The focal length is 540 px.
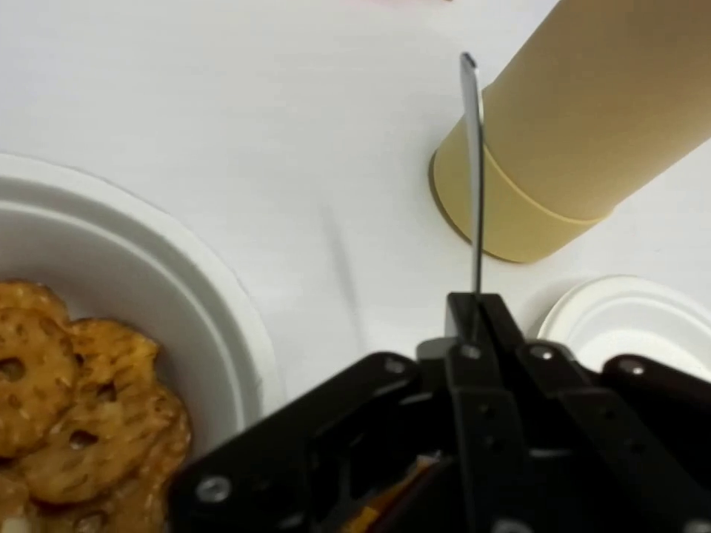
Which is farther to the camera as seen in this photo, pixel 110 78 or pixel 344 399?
pixel 110 78

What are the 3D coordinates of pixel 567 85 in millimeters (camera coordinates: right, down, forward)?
(91, -78, 231)

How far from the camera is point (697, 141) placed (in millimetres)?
227

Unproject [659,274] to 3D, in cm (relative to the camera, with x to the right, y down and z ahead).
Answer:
(21.0, 0.5, 37.0)

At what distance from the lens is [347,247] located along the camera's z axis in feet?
0.89

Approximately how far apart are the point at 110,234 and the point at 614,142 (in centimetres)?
20.0

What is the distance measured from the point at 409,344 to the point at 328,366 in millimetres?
44

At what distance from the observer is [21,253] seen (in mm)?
154

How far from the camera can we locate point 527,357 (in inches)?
4.91

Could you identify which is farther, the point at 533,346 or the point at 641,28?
the point at 641,28

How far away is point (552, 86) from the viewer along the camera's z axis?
23.8 centimetres

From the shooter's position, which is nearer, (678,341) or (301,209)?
(301,209)

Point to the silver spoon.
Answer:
[477,186]

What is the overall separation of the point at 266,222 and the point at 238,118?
0.202ft

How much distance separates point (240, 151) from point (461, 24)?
0.23 meters

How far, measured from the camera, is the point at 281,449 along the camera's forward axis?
0.309ft

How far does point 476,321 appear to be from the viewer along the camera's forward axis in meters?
0.15

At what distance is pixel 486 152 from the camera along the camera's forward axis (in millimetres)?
275
